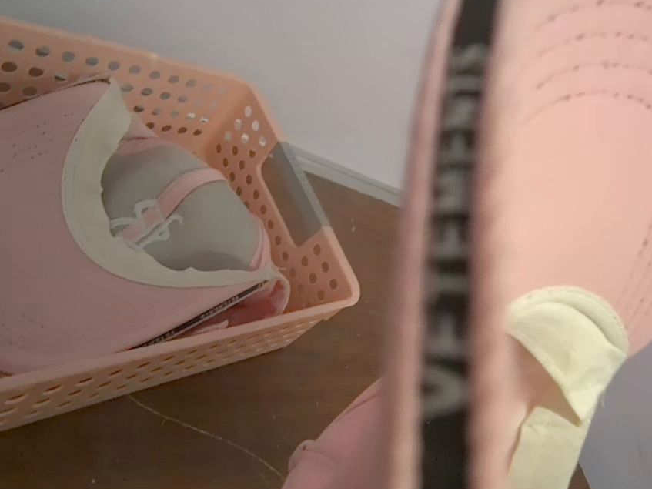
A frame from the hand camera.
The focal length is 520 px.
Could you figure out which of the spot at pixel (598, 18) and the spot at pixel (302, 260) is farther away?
the spot at pixel (302, 260)

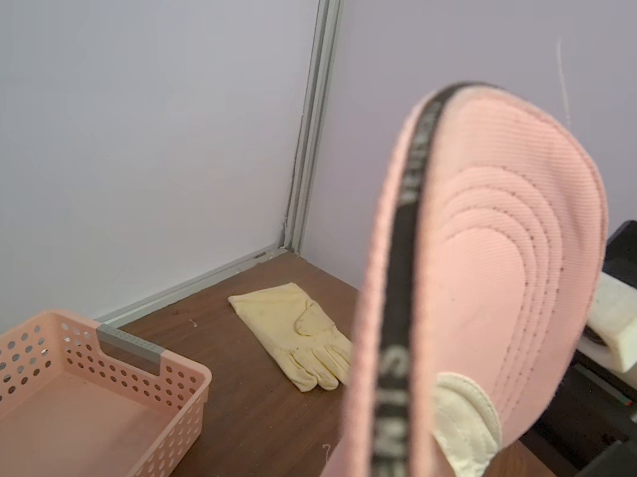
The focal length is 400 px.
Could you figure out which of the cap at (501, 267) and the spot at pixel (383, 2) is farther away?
the spot at pixel (383, 2)

